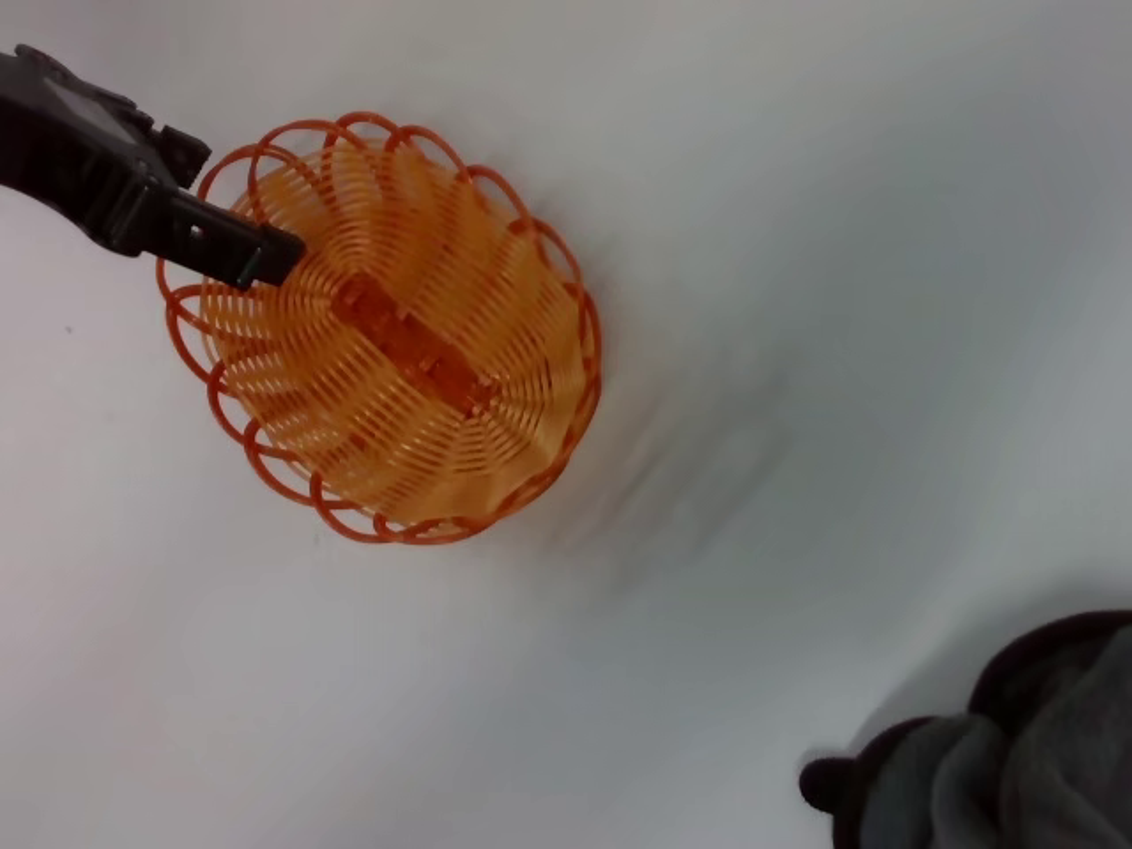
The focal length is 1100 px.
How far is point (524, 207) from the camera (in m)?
0.36
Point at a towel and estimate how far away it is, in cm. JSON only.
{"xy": [1017, 759], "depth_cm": 27.1}
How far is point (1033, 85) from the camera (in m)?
0.34
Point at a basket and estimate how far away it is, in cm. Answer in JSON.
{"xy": [398, 336], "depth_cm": 34.1}
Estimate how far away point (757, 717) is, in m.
0.34
